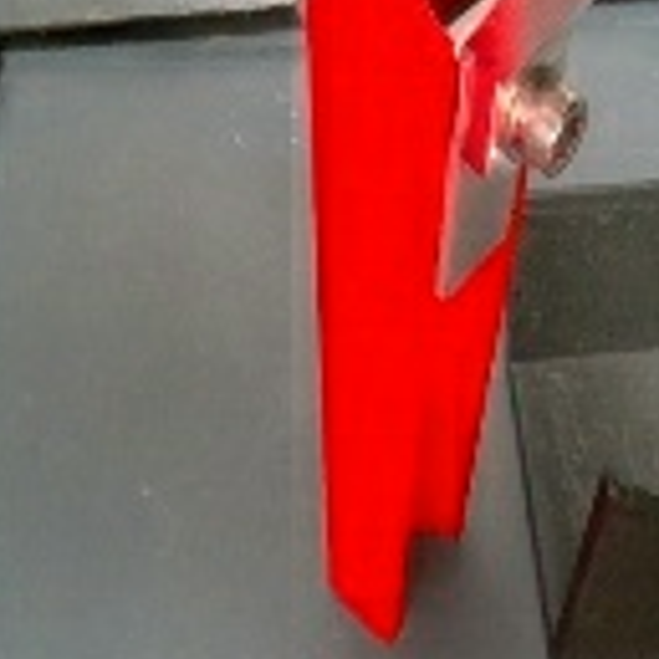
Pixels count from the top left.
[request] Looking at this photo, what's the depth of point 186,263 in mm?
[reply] 296 mm
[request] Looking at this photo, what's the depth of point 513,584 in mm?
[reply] 228 mm
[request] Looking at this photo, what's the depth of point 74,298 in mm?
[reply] 292 mm
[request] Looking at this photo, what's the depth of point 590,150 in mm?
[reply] 308 mm
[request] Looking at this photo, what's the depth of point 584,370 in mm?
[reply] 253 mm
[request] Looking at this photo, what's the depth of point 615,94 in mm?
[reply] 323 mm
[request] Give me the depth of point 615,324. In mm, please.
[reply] 253 mm
